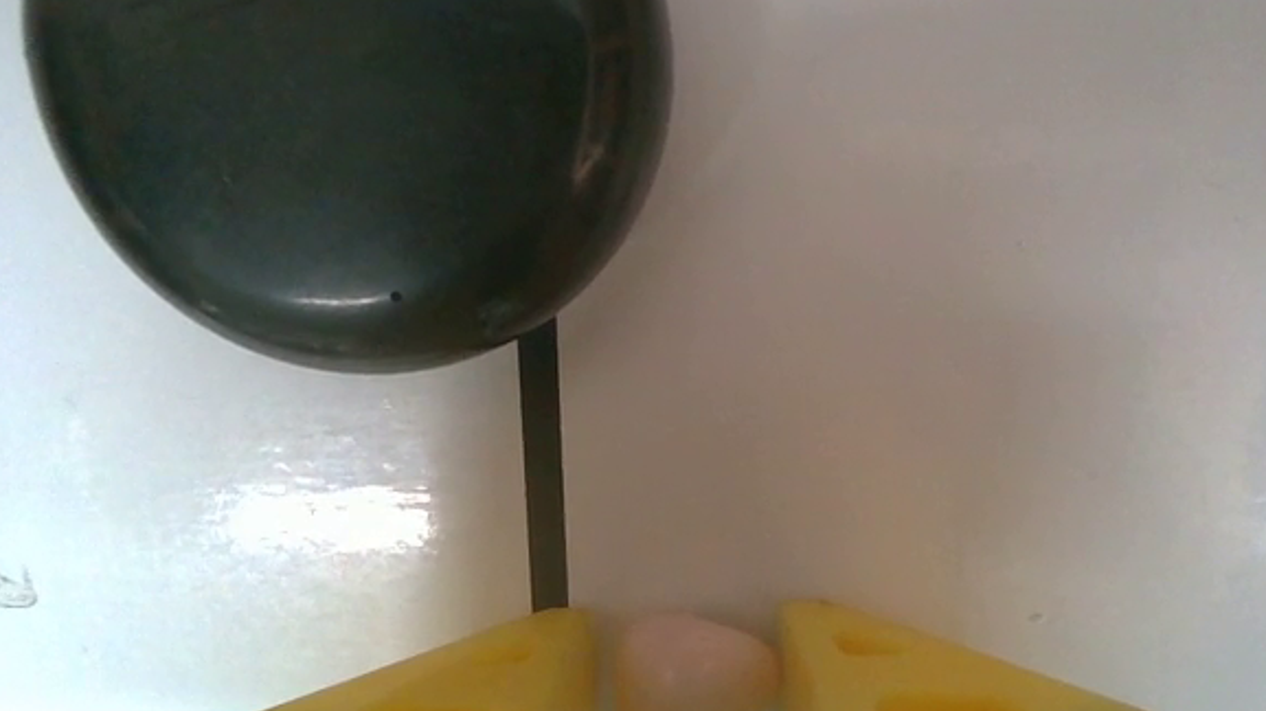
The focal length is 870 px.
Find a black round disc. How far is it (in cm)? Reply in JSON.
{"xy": [347, 77], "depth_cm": 6.2}
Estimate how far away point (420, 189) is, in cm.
6.4
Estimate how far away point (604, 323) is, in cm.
8.5
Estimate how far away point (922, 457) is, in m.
0.087
